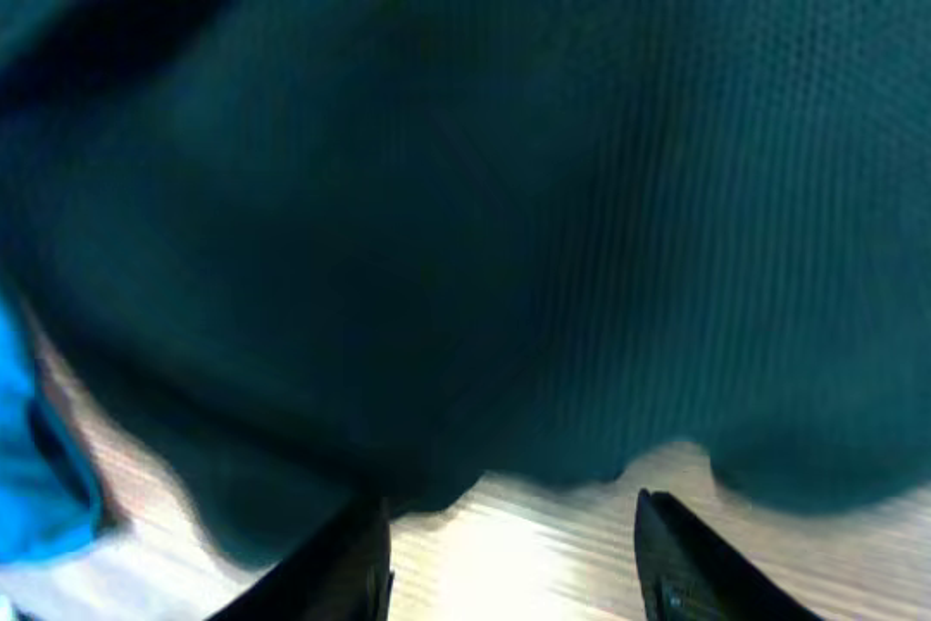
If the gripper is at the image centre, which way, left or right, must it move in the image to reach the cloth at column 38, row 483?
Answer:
left
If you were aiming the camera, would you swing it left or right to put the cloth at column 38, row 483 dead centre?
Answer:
left
